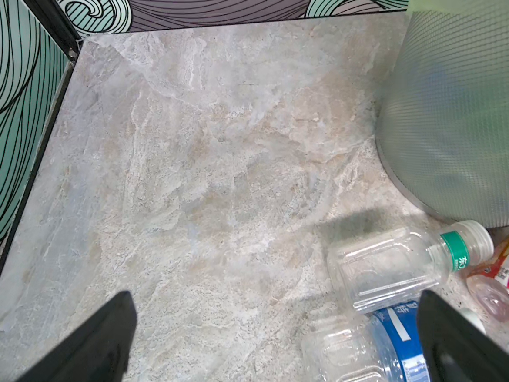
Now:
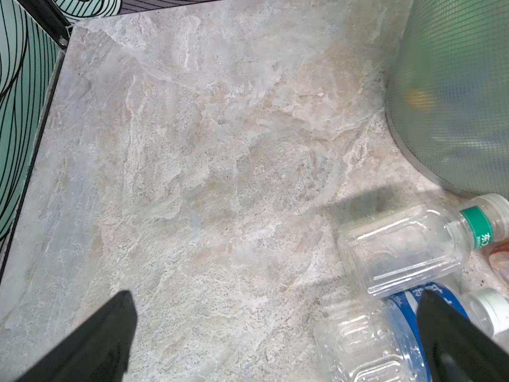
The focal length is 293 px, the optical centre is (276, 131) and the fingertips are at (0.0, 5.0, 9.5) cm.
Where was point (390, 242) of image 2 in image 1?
[376, 261]
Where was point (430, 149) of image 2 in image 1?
[416, 176]
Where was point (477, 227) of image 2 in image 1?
[455, 251]
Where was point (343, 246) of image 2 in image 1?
[331, 263]
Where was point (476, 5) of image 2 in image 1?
[454, 55]
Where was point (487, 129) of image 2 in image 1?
[466, 160]
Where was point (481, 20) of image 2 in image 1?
[458, 67]
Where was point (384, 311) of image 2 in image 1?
[368, 326]
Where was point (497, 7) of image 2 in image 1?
[470, 58]
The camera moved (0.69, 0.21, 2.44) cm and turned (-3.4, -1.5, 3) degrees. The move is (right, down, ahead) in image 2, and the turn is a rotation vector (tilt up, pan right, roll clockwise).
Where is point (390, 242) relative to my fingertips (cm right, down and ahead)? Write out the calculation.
Same point in image 1: (376, 261)
Lens distortion: small
With the camera's turn undone = (376, 261) rotated by (3.4, 1.5, -3) degrees = (388, 236)
Shift in y = 236 - 242 = -6 px, too small to triangulate
Estimated depth: about 30.3 cm
Right of the camera: about 11.8 cm
Down from the camera: about 10.7 cm
From the fingertips = (right, down, depth) - fingertips = (11.8, 10.7, 30.3) - (0.0, 5.0, 9.5) = (11.8, 5.7, 20.8) cm
Would closing now pinch that exact spot? no
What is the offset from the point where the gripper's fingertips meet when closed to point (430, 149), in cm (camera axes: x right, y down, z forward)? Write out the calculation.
Same point in image 1: (416, 176)
Lens distortion: small
With the camera's turn undone = (416, 176) rotated by (3.4, 1.5, -3) degrees = (426, 151)
Shift in x = 426 - 430 = -4 px, too small to triangulate
Estimated depth: about 30.7 cm
Right of the camera = (x - centre x) * depth / focal length = (430 - 276) * 30.7 / 293 = 16.1 cm
Down from the camera = (y - centre y) * depth / focal length = (149 - 131) * 30.7 / 293 = 1.9 cm
From the fingertips = (right, down, depth) - fingertips = (16.1, 1.9, 30.7) - (0.0, 5.0, 9.5) = (16.1, -3.1, 21.2) cm
Would closing now pinch that exact spot? no
